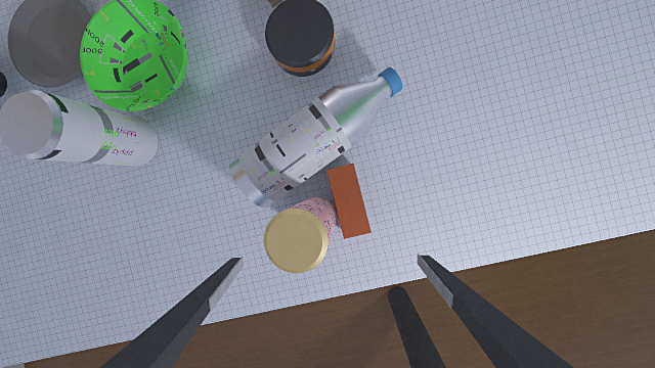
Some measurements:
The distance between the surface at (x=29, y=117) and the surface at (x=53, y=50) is 0.225 m.
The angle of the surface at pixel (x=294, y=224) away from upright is 90 deg.
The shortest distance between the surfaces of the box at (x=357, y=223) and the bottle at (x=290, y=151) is 0.005 m.
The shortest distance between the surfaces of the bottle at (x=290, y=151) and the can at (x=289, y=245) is 0.019 m.
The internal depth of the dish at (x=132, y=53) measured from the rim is 0.033 m.
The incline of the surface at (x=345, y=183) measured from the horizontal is 0 deg.
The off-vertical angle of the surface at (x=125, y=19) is 36 deg.
